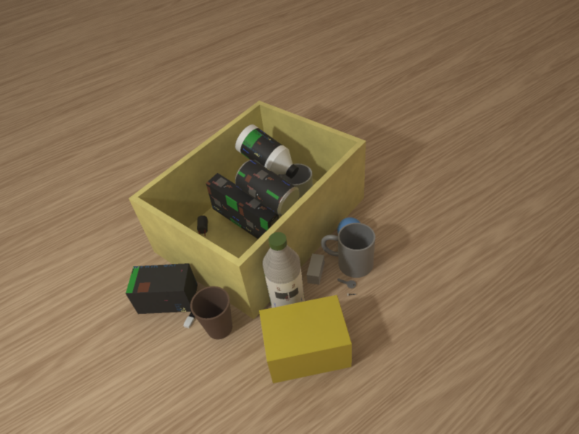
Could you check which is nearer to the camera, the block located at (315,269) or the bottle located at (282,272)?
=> bottle
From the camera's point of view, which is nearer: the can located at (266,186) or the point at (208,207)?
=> can located at (266,186)
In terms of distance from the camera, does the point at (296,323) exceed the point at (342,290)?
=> no
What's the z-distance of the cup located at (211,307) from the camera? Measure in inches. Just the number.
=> 34.9
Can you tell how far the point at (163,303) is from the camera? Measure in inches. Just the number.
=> 35.6
